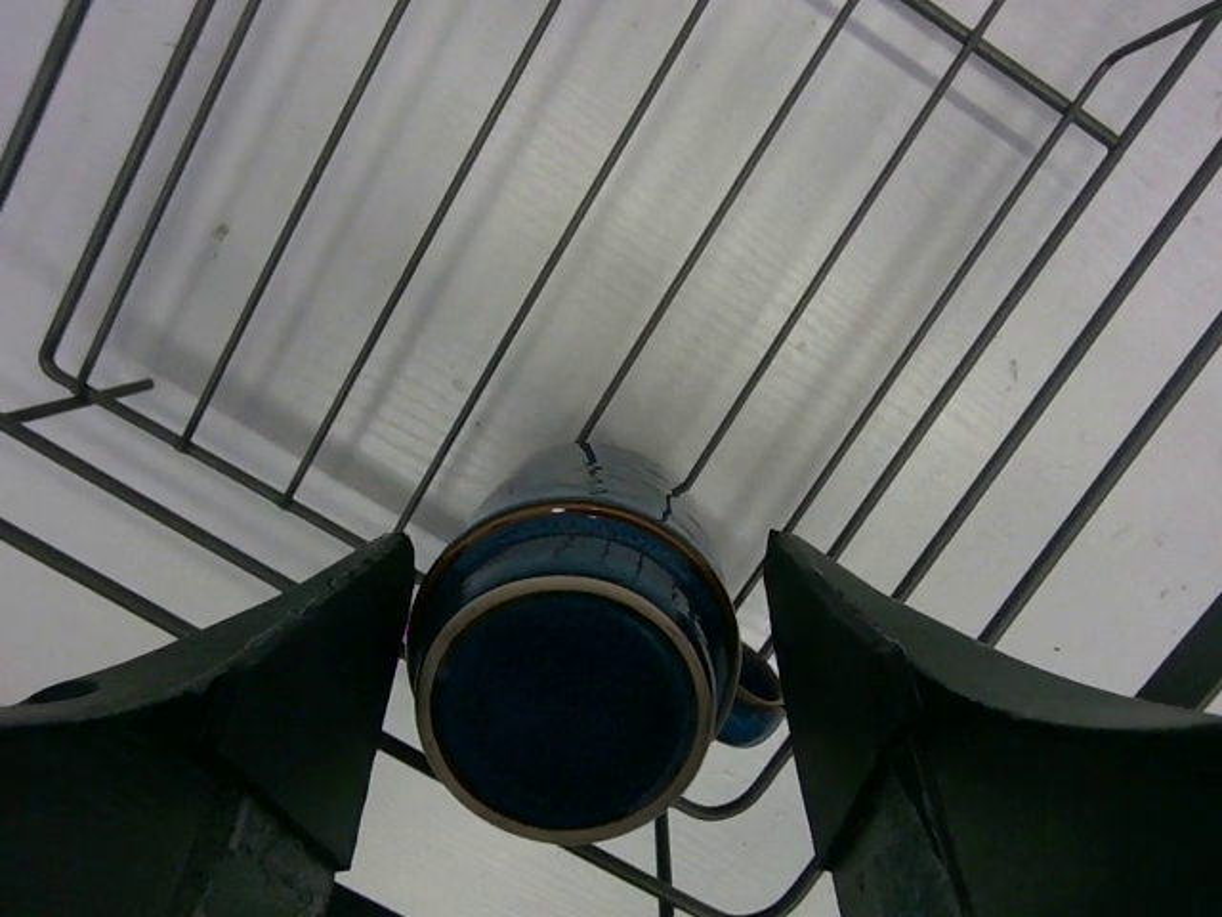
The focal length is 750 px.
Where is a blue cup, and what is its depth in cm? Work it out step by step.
Pixel: (579, 663)
Endpoints: (418, 725), (717, 576)
Size in pixels = √((717 - 418)² + (725 - 576)²) = 334 px
Real size ≈ 5.8 cm
Depth = focal length × real size / size in pixels = 750 × 5.8 / 334 = 13.0 cm
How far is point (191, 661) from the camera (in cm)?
8.6
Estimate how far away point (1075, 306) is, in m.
0.21
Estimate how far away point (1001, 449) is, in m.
0.22
